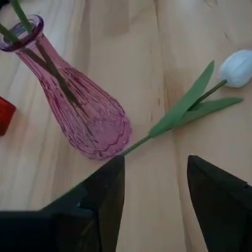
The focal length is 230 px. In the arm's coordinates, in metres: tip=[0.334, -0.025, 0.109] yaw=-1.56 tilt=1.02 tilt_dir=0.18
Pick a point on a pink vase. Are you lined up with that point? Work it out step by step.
Pink vase: at (75, 105)
Going straight down, the gripper lands at: (186, 224)
Error right in the picture ≈ -0.083 m
Error up in the picture ≈ 0.095 m
Picture right, in the arm's axes = (cos(yaw), sin(yaw)) = (cos(-1.56), sin(-1.56)) = (0.011, -1.000)
Picture up, in the arm's axes = (-sin(yaw), cos(yaw)) = (1.000, 0.011)
Move = error right × picture right + error up × picture up = -0.083 × (0.011, -1.000) + 0.095 × (1.000, 0.011) = (0.094, 0.084) m
Goal = tip + move = (0.334, -0.025) + (0.094, 0.084) = (0.428, 0.059) m
Length of the move = √(0.094² + 0.084²) = 0.126 m
Lined up (within 0.02 m)? 0.126 ≥ 0.02, so no
